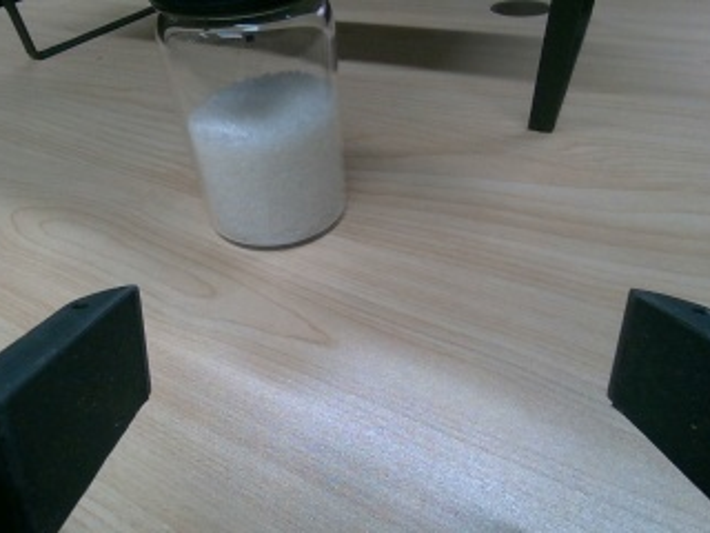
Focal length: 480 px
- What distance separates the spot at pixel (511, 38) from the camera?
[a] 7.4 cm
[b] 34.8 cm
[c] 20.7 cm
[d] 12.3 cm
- [b]
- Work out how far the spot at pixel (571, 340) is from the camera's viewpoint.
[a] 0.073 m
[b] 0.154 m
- [b]
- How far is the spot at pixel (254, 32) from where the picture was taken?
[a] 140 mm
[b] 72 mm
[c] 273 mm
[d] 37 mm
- [a]
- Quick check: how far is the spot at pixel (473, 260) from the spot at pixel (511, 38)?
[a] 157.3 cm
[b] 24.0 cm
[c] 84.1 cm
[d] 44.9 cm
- [b]
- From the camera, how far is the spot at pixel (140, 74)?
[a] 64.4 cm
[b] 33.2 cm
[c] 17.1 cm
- [b]
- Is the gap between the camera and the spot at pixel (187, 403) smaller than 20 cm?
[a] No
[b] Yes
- [b]
